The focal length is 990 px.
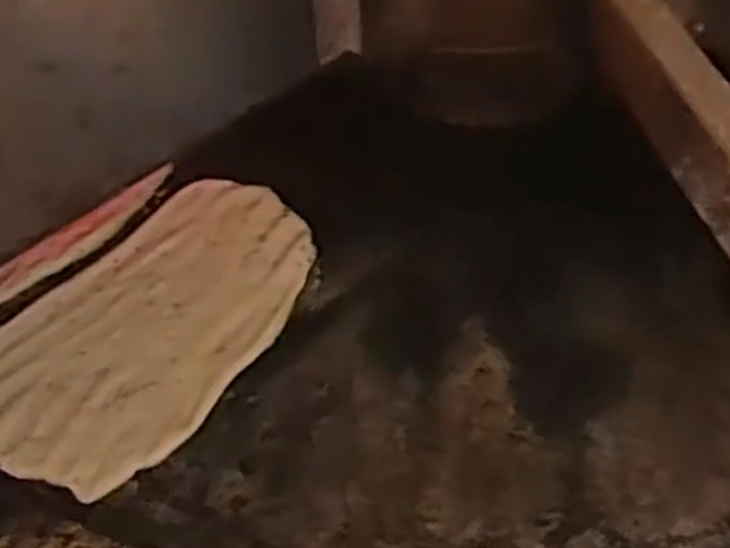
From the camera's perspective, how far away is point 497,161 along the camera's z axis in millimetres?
696

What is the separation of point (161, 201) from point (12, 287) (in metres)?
0.119

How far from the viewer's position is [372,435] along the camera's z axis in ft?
2.011

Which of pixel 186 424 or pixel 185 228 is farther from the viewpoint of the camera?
pixel 185 228

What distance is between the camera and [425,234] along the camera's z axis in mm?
699

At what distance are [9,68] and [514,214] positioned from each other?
33.8 centimetres

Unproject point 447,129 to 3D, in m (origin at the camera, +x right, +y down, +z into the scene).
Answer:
(0.058, -0.099, 0.700)

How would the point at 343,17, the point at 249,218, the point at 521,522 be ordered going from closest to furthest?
the point at 521,522
the point at 343,17
the point at 249,218

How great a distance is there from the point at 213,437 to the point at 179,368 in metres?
0.054

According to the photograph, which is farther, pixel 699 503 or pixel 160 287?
pixel 160 287

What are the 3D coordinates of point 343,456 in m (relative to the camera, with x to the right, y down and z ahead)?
(-0.013, 0.113, 0.606)

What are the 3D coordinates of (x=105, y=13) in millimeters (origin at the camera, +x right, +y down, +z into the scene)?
(-138, -138, 548)

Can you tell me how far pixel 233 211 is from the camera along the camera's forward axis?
0.710 meters

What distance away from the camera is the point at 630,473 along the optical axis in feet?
1.962

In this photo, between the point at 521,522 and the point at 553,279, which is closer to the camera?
the point at 521,522

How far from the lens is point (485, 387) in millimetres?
637

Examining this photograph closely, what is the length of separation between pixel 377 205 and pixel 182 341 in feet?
0.544

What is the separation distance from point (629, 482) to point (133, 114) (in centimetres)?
36.9

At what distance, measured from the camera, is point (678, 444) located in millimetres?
608

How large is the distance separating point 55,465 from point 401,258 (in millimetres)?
265

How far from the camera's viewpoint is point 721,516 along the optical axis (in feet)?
1.893

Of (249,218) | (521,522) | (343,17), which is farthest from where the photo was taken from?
(249,218)

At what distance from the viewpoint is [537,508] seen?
582mm
